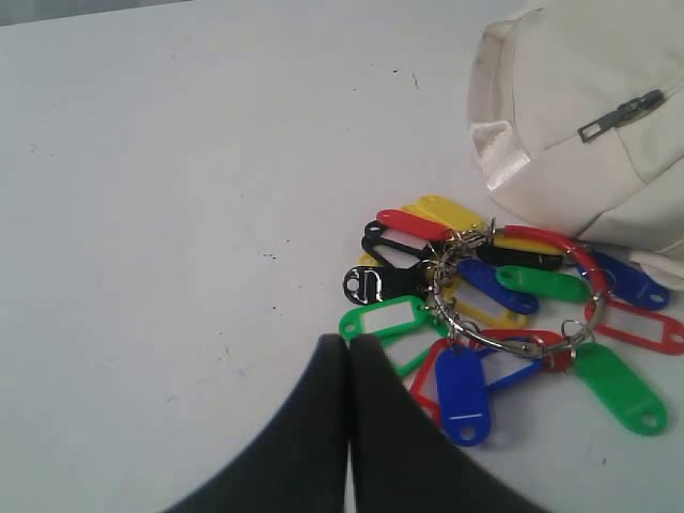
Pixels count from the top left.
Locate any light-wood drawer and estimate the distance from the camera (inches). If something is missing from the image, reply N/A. N/A
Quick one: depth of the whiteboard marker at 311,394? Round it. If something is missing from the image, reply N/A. N/A
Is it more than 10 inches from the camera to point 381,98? Yes.
